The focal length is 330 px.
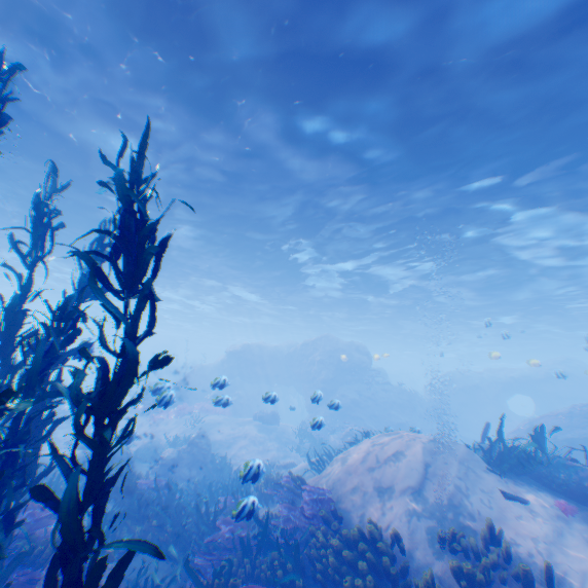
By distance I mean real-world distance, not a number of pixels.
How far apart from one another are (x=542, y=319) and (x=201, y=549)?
31889 mm

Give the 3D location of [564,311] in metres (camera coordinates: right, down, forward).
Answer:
(21.52, 1.47, 26.28)

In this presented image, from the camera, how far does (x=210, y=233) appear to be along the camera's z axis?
62.3 ft

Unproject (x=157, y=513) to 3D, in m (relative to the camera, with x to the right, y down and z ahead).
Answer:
(-4.15, 6.69, 9.81)

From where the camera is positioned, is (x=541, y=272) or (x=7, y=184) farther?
(x=541, y=272)

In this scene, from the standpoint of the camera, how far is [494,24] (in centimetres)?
738

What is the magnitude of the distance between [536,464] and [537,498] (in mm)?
916

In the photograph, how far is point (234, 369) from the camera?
32.5m

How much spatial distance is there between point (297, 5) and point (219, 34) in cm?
204

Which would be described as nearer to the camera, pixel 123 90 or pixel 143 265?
pixel 143 265

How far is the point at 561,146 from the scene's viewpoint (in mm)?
10433

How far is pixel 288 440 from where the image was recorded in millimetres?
22209

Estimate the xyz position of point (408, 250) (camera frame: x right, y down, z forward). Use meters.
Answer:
(6.38, -2.41, 18.47)

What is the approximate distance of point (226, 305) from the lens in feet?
119

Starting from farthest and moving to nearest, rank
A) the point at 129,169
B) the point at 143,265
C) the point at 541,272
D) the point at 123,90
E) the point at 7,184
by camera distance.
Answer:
1. the point at 541,272
2. the point at 7,184
3. the point at 129,169
4. the point at 123,90
5. the point at 143,265

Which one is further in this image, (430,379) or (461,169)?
(430,379)

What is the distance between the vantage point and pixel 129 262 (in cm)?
393

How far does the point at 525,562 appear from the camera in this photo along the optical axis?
251 inches

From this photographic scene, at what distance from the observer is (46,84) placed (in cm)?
1009

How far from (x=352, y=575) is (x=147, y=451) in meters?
14.5

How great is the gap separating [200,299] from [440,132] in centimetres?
2872

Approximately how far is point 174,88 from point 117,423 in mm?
9881

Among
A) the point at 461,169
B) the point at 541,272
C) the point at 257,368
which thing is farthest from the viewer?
the point at 257,368
